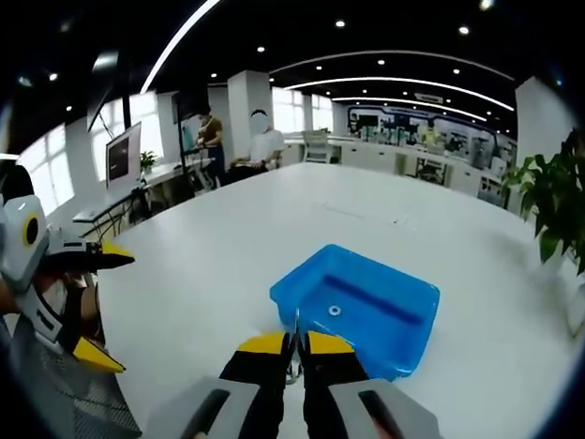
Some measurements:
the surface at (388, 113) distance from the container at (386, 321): 621.0 centimeters
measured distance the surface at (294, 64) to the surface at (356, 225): 399.2 centimeters
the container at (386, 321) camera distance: 20.2 centimeters
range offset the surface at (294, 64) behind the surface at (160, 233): 253.5 centimeters
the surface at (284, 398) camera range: 13.3 centimeters
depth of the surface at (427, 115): 391.6 centimeters
